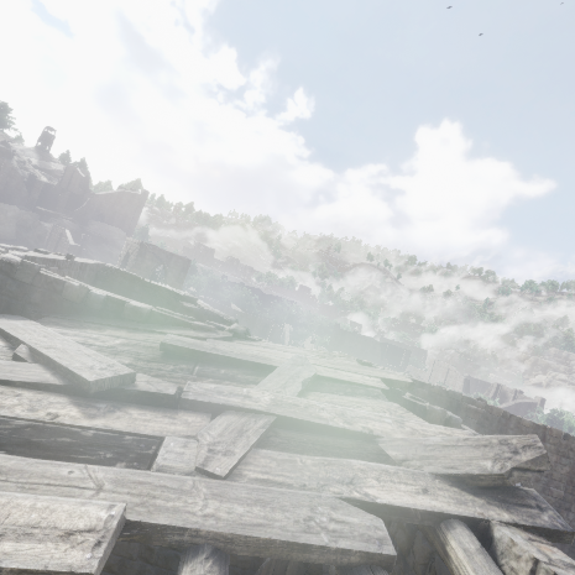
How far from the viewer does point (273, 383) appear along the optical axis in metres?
6.58

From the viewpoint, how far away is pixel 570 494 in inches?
863

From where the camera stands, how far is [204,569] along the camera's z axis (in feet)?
10.1

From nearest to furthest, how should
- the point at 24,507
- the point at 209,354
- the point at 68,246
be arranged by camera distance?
the point at 24,507 → the point at 209,354 → the point at 68,246

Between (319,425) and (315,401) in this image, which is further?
(315,401)

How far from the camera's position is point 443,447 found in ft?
17.3

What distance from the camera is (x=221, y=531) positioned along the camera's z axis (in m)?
3.36

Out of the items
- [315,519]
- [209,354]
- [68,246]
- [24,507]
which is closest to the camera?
[24,507]

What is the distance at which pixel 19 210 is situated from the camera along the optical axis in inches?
2408

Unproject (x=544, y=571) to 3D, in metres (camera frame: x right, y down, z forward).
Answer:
(2.20, 2.44, 3.67)

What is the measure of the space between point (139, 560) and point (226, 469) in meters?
6.98

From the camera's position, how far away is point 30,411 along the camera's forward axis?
181 inches

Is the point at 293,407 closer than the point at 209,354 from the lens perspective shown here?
Yes

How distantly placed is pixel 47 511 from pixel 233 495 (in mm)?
1558

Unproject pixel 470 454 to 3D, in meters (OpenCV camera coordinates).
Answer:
(2.22, 2.03, 5.08)

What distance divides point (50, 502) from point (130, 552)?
7.43 meters

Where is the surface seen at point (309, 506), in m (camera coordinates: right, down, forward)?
(0.19, 2.06, 3.86)

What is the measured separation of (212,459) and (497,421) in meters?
21.0

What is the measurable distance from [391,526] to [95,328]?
255 inches

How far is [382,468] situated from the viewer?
15.8 ft

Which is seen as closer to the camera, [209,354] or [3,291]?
[209,354]

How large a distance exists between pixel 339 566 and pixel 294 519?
52cm

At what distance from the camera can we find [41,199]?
7197cm
